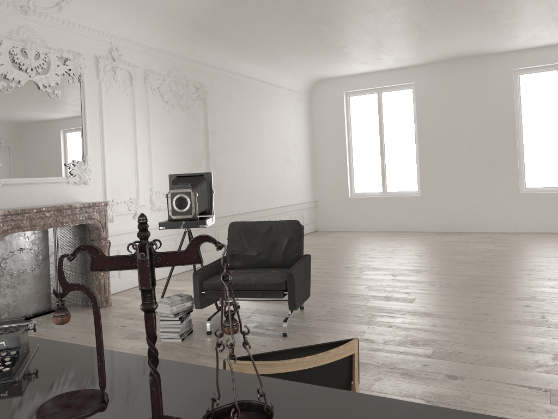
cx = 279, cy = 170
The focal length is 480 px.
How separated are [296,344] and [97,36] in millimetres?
4654

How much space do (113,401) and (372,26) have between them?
758cm

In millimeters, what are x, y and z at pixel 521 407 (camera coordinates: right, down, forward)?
(1436, 1396, 2849)

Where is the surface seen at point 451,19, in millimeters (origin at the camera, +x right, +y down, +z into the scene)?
(2778, -2438, 7759)

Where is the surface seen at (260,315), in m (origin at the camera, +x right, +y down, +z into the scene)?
(-0.19, 1.50, 5.03)

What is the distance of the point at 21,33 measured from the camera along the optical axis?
537 cm

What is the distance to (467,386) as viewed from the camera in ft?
10.3

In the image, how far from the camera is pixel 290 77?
11.1 meters

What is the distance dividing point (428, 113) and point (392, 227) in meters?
2.79

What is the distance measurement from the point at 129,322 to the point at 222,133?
440 cm

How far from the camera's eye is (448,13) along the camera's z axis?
7446 millimetres

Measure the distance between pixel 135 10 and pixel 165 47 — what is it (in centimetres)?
97

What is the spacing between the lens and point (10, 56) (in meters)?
5.26

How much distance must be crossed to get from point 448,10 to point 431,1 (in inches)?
23.4

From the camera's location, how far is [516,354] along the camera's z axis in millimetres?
3637

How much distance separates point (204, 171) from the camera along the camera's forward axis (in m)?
8.24

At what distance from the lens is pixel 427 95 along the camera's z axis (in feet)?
36.2

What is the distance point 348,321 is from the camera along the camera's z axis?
15.3 feet

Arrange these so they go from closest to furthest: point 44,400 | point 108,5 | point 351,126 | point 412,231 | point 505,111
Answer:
point 44,400
point 108,5
point 505,111
point 412,231
point 351,126

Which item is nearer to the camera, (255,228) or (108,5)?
(255,228)

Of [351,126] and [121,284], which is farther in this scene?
[351,126]

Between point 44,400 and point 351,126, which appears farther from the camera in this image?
point 351,126

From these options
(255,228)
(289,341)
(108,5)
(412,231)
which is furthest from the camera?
(412,231)
